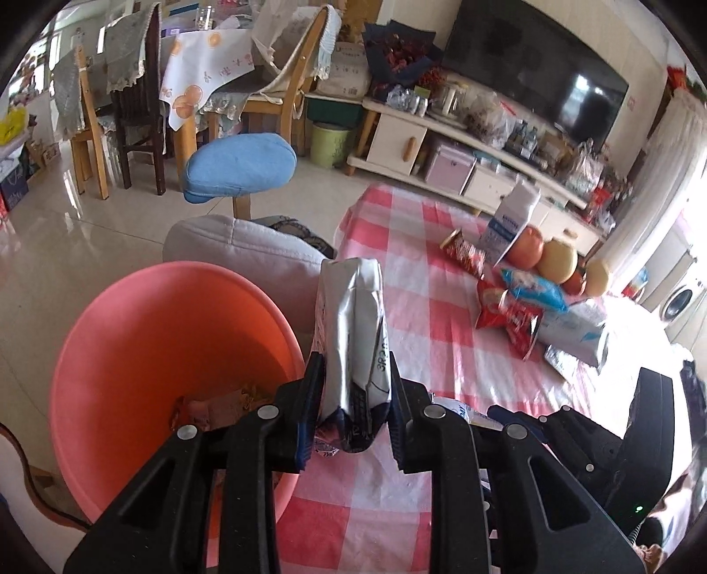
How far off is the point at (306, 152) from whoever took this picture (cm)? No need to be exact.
145
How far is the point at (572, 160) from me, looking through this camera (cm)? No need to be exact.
109
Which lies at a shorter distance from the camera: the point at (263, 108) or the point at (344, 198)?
point at (263, 108)
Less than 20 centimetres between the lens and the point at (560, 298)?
Nope
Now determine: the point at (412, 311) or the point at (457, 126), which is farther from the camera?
point at (457, 126)
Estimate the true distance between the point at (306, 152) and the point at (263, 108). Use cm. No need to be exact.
51
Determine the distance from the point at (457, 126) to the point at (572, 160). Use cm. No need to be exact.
78
